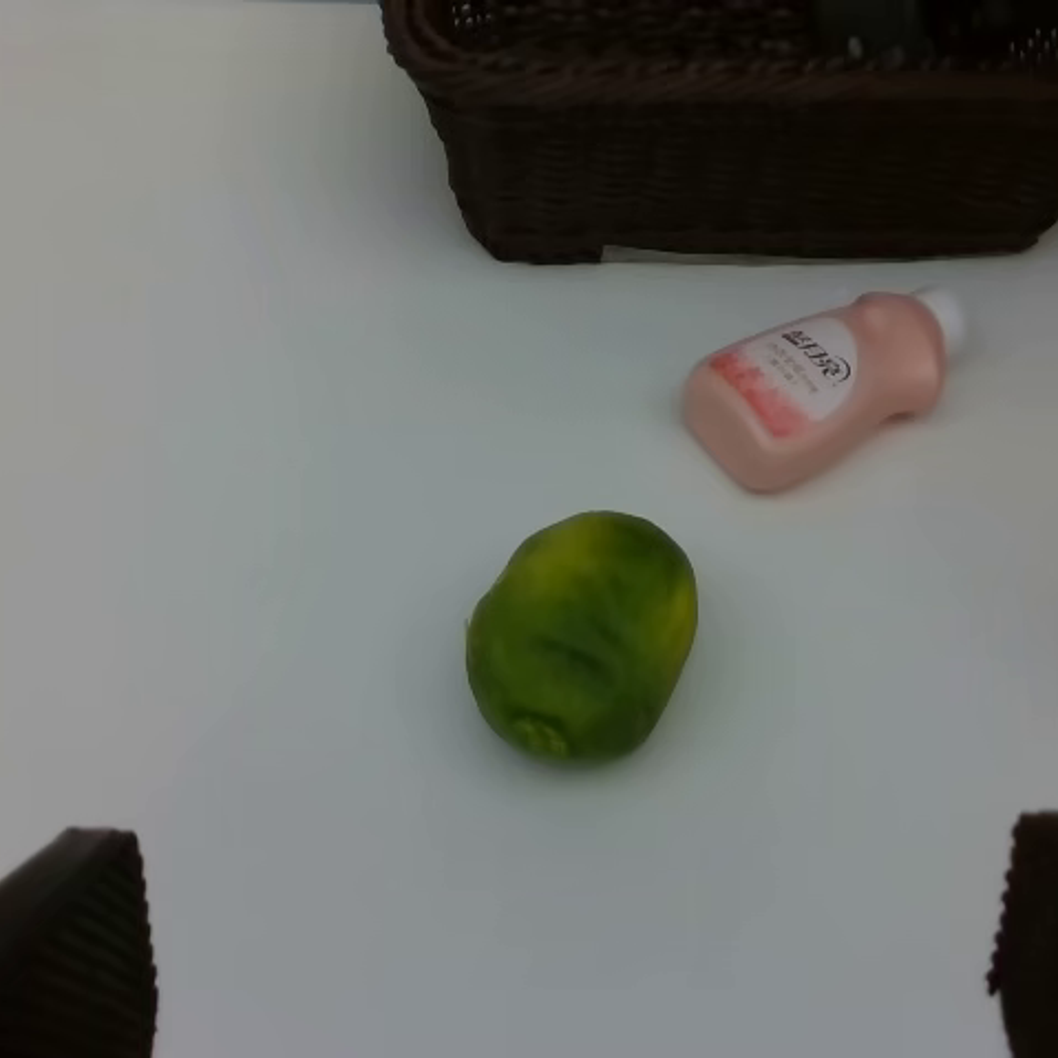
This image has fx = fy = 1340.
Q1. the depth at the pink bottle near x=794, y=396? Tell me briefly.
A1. Relative to the camera, the pink bottle near x=794, y=396 sits at a depth of 0.433 meters.

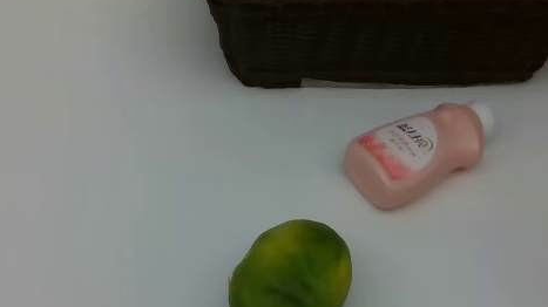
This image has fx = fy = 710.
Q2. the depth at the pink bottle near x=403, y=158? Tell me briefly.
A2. Relative to the camera, the pink bottle near x=403, y=158 sits at a depth of 0.432 meters.

